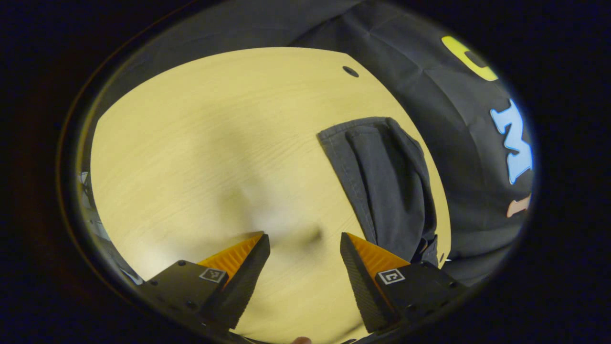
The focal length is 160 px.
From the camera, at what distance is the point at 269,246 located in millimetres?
134

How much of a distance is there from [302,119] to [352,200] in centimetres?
14.5

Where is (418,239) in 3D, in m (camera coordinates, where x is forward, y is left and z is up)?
(0.205, -0.216, -0.140)

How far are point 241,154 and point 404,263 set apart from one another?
7.41 inches

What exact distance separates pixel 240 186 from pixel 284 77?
0.729 ft

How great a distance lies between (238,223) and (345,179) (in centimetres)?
14.6

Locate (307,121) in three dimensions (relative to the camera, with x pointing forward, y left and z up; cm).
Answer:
(20.6, -0.4, 8.6)

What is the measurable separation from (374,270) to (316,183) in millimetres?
131

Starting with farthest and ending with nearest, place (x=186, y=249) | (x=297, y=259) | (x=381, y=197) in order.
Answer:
1. (x=381, y=197)
2. (x=297, y=259)
3. (x=186, y=249)

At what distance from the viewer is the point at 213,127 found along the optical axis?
0.498 ft

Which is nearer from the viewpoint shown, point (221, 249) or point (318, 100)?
point (221, 249)

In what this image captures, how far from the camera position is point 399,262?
2.87 inches

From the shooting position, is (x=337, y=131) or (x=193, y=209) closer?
(x=193, y=209)

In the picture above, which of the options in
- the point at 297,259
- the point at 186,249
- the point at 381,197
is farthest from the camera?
the point at 381,197

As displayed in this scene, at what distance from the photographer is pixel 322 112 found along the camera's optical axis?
221 millimetres

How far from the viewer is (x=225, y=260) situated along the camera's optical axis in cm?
8.0

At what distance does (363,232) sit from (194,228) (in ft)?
0.70

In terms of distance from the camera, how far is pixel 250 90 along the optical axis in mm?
185

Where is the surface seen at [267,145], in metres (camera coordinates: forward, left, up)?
(0.173, 0.044, 0.040)

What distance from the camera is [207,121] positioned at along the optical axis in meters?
0.15

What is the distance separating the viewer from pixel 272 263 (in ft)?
0.46

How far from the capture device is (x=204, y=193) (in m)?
0.13
